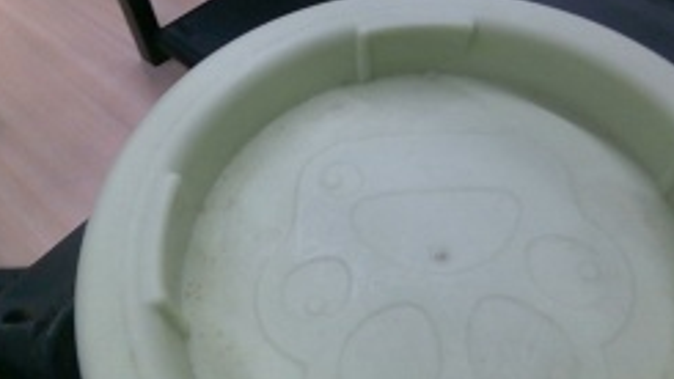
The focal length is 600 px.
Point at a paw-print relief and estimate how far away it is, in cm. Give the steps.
Location: (447, 297)
Edge pixels: (259, 299), (630, 284)
Apparent size = √((630 - 259)² + (299 - 284)²) = 371 px
Actual size ≈ 4.4 cm
Distance from the camera = focal length × actual size / apparent size = 600 × 4.4 / 371 = 7.1 cm
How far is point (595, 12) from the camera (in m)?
0.28
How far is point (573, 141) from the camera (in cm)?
8.4
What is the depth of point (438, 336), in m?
0.07
